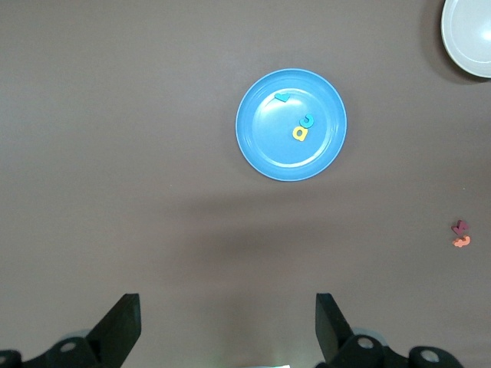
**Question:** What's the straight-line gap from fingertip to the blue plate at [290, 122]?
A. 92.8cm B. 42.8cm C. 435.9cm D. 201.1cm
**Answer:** B. 42.8cm

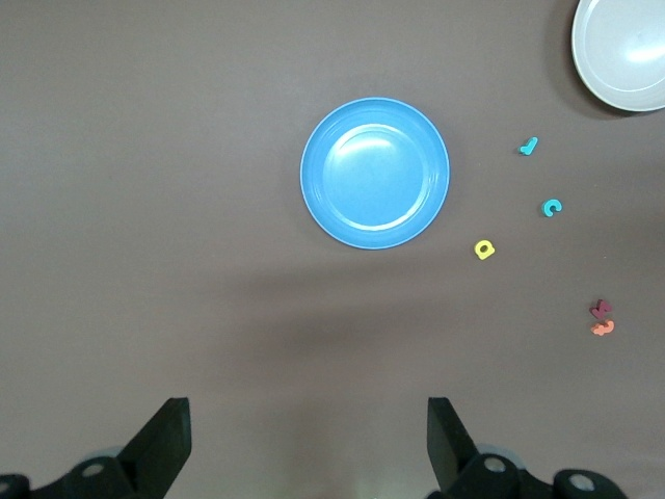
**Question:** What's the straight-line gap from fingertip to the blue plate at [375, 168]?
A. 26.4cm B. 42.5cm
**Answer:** B. 42.5cm

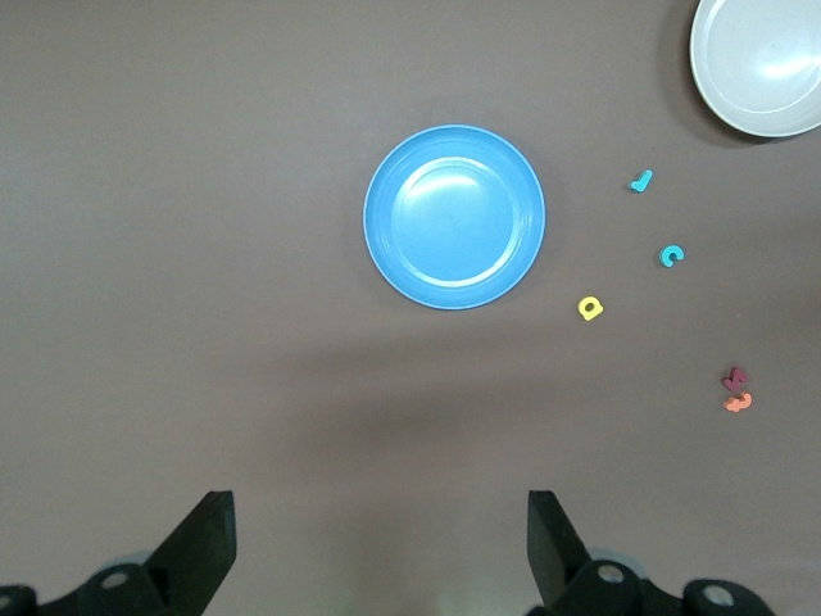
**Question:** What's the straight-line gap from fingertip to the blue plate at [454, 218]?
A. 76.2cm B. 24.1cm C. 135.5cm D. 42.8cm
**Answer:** D. 42.8cm

